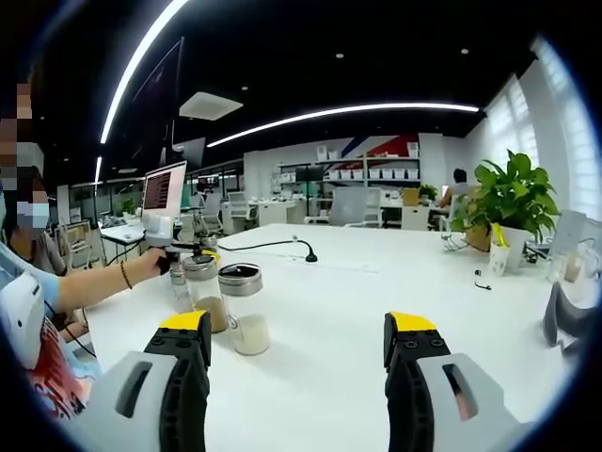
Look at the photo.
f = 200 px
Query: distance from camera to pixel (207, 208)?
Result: 3.1 m.
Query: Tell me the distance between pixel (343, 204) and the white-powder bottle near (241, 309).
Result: 1.9 m.
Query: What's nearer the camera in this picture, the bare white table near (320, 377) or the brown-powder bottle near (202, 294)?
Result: The bare white table.
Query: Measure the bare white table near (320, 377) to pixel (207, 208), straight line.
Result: 3.3 m.
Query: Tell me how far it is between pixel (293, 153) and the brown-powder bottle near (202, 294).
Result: 5.7 m.
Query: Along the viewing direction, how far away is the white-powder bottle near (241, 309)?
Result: 0.2 m.
